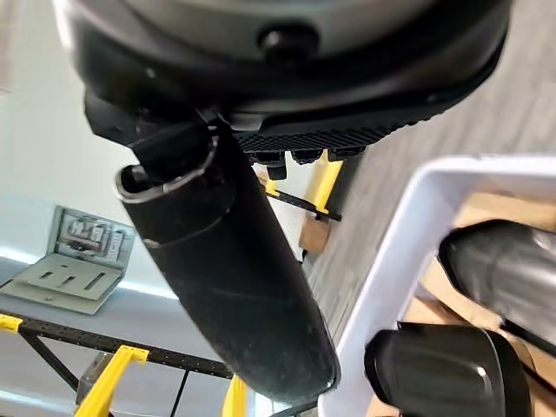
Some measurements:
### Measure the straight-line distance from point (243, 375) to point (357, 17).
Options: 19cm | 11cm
11cm

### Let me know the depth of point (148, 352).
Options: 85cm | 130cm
85cm

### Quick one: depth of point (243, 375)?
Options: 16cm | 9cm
9cm

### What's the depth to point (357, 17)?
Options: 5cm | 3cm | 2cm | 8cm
5cm

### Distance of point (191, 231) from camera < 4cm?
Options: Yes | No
No

